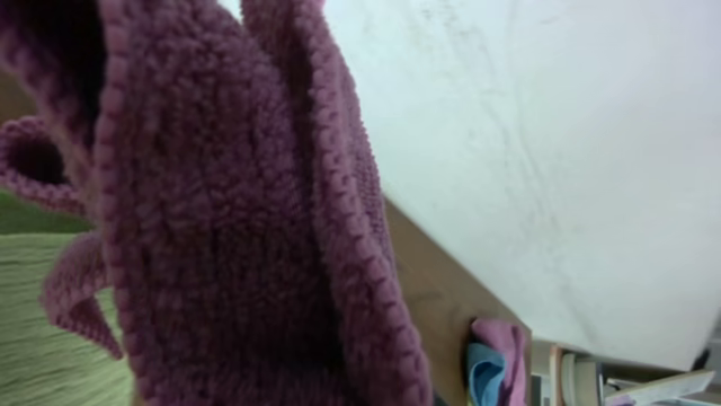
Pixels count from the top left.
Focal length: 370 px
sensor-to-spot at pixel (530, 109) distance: 31.8cm
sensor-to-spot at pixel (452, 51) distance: 27.3cm
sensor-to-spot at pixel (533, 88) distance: 29.6cm
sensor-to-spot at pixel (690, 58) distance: 25.4cm
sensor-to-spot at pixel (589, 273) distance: 64.5cm
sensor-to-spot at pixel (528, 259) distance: 62.3cm
